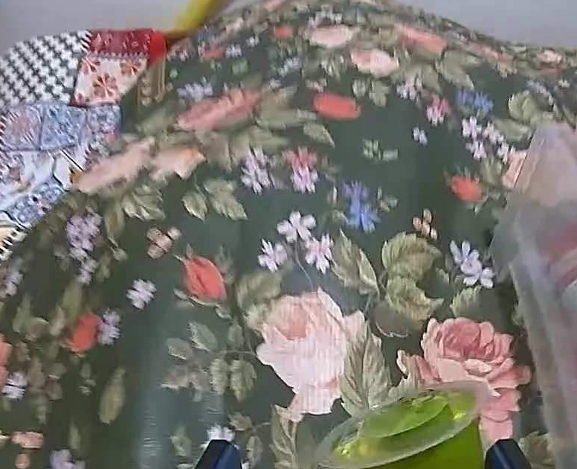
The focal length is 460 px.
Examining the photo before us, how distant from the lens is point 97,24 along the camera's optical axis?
114.5 cm

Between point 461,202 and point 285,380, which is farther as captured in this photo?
point 461,202

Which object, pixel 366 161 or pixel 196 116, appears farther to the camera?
pixel 196 116

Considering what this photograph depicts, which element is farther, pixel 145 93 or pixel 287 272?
pixel 145 93

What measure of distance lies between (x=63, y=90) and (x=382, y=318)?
0.621 metres

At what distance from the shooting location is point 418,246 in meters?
0.202

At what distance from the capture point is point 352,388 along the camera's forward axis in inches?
6.32

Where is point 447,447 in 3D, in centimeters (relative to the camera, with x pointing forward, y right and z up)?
(10.9, 4.3, -5.7)

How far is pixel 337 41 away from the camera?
0.335 meters

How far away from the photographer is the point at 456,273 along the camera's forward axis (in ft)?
0.655

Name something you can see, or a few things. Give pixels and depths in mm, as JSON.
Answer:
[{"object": "floral cloth", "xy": [291, 206], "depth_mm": 204}, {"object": "green jelly cup", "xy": [408, 462], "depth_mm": 110}]

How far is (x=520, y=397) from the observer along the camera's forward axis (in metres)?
0.154

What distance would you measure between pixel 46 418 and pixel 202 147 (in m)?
0.150

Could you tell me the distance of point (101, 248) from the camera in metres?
0.202

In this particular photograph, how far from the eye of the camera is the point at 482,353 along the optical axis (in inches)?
6.72

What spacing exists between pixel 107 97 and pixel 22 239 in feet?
1.446

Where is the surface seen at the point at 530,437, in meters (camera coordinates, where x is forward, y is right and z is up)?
(0.142, 0.090, -0.074)

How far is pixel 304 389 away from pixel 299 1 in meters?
0.402
